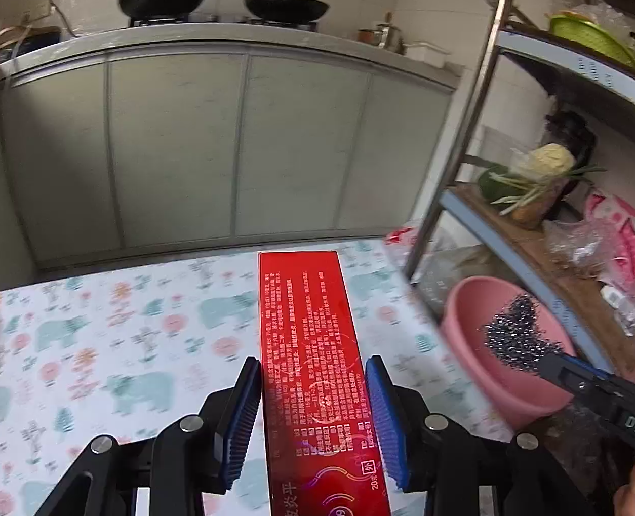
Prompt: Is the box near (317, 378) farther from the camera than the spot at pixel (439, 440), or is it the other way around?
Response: box near (317, 378)

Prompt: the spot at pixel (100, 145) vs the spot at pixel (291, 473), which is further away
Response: spot at pixel (100, 145)

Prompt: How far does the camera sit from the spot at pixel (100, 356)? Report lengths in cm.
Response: 21.7

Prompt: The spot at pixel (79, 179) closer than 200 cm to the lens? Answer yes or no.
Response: Yes

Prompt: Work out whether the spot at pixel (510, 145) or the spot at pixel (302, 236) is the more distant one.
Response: spot at pixel (302, 236)

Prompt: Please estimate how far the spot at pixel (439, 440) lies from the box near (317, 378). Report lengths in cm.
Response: 5.7

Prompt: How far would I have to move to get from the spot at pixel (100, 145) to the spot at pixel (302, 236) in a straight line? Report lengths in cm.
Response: 79.9

